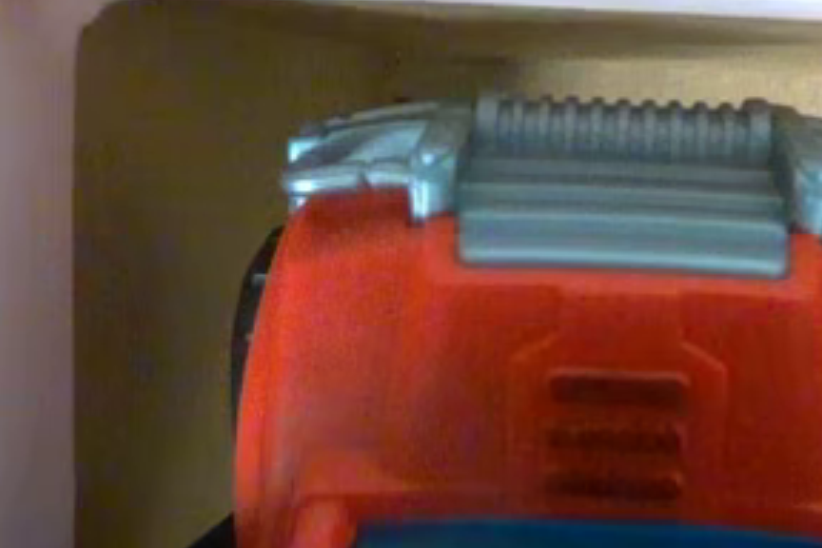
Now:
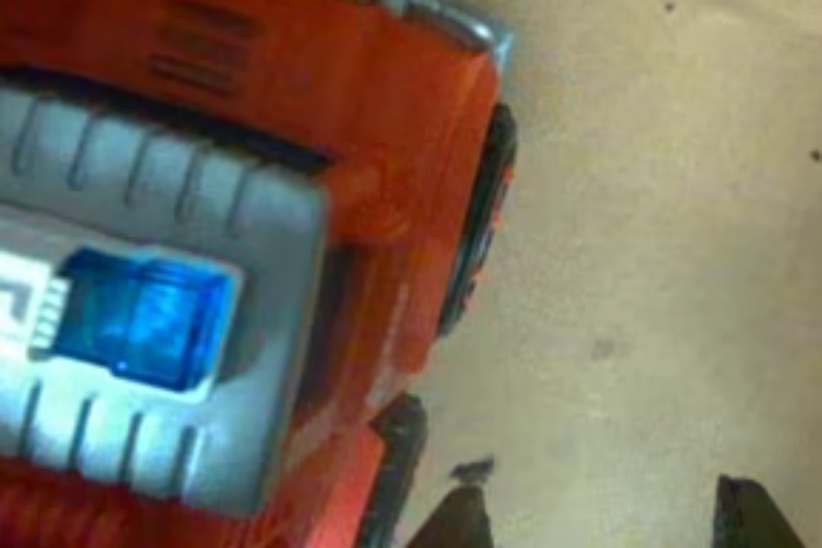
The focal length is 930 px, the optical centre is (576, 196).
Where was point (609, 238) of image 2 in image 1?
out of view
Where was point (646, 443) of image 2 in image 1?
out of view
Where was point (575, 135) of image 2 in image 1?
out of view
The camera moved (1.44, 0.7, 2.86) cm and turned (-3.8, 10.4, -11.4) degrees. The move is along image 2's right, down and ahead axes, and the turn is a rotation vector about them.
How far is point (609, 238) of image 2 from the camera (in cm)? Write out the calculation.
Match in image 1: out of view, so can't triangulate
Depth by eye ≈ 14.4 cm
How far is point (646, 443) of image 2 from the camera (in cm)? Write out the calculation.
Match in image 1: out of view, so can't triangulate
Depth by eye ≈ 14.9 cm
